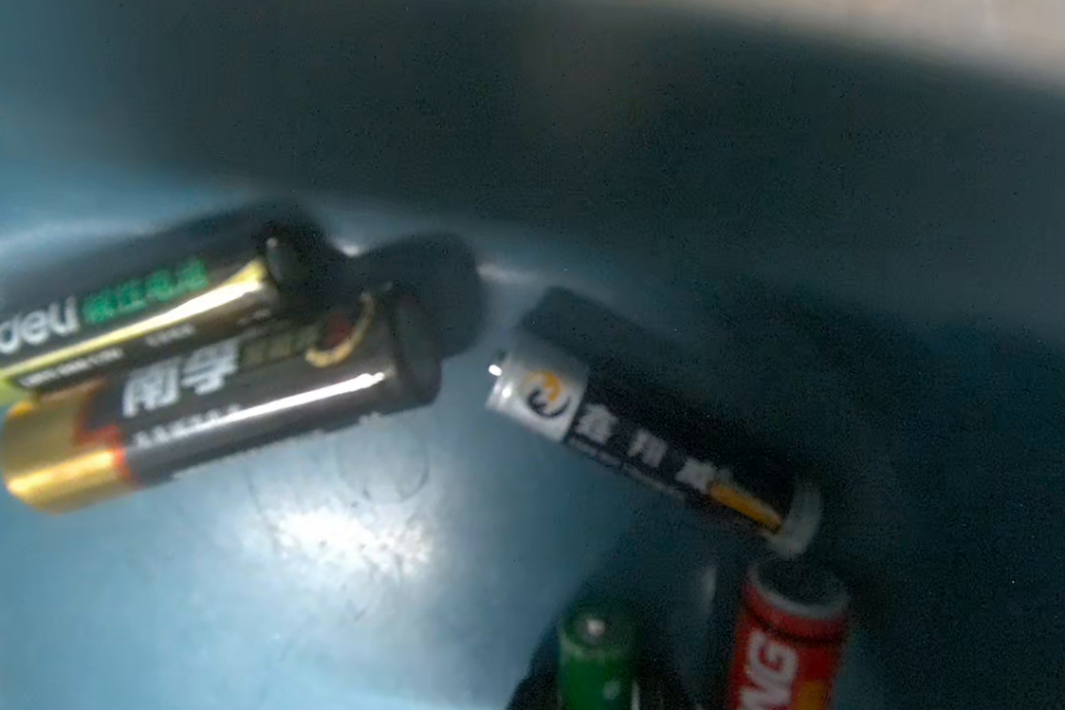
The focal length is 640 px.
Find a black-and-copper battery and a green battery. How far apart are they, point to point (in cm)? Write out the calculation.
Black-and-copper battery: pixel (296, 377), depth ≈ 6.9 cm
Green battery: pixel (598, 630), depth ≈ 8.5 cm
Offset across the image ≈ 4.6 cm
Depth offset = 8.5 − 6.9 = 1.6 cm
Distance = √(offset across the image² + depth offset²) = √(4.6² + 1.6²) = 4.9 cm
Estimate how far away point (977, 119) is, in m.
0.074
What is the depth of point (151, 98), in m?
0.074
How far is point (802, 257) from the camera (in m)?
0.077
